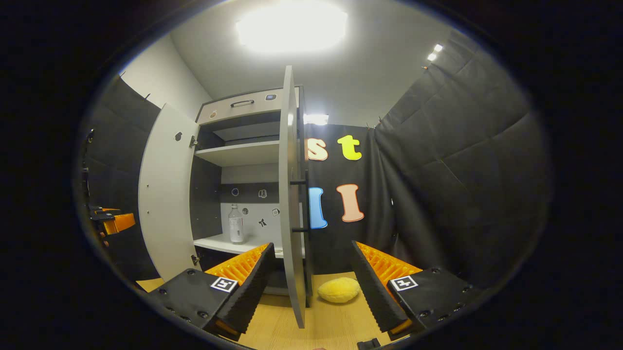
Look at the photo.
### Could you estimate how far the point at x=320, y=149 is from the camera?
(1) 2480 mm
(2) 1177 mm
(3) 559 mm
2

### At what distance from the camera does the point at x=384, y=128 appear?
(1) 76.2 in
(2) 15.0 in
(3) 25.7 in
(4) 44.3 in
4

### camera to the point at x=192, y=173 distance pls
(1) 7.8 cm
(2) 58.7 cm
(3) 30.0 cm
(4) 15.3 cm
2

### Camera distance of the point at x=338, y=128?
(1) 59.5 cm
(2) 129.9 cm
2

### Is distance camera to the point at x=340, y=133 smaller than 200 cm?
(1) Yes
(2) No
1

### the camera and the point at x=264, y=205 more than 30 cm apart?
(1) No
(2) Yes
2

